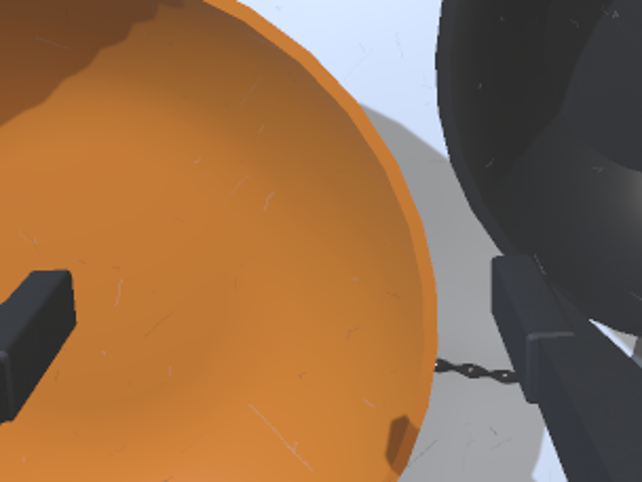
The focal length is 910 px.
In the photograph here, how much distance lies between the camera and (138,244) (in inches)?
8.99

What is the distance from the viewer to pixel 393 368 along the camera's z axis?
214mm

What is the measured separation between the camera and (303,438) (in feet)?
0.766

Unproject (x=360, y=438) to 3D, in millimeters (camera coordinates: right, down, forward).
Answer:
(9, 46, 223)

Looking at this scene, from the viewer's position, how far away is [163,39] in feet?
0.647

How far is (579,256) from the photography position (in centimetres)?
20.8

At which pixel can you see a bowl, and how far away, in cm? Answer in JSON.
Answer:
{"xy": [102, 170], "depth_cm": 22.1}

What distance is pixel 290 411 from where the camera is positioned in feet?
0.773

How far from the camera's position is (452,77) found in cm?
18.4

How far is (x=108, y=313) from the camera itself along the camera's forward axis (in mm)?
235
